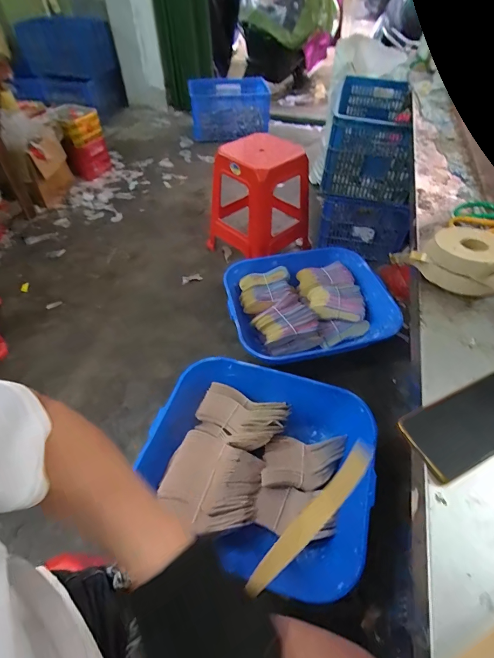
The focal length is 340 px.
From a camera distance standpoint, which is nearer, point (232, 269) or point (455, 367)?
point (455, 367)

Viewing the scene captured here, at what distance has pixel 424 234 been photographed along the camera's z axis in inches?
25.17

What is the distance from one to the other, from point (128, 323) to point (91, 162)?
1388 mm

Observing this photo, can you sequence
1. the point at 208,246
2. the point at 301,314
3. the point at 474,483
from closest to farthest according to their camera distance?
the point at 474,483
the point at 301,314
the point at 208,246

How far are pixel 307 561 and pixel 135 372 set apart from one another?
936 millimetres

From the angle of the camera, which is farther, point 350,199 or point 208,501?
point 350,199

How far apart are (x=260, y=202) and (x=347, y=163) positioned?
0.383 metres

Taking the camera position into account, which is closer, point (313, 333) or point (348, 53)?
point (313, 333)

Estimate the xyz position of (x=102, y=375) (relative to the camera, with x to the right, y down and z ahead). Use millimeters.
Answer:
(-616, 201, 1459)

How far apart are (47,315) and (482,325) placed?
1.532 m

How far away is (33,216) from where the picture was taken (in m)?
2.020

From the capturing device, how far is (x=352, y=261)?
4.825 feet

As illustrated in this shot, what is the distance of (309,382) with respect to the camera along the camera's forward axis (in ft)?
3.517

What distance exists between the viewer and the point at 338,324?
1325 millimetres

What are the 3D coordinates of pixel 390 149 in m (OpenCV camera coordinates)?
(0.552, -0.693, 1.311)

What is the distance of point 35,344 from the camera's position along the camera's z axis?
1445 mm

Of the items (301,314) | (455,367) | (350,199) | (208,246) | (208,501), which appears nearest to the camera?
(455,367)

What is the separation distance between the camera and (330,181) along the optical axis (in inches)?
58.07

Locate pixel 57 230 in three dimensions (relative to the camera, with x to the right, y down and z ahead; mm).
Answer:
(-1072, -554, 1944)

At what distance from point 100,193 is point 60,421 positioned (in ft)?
7.504

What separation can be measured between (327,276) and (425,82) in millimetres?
739

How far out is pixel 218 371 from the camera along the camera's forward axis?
1104mm

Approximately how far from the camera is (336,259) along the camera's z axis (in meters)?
1.502
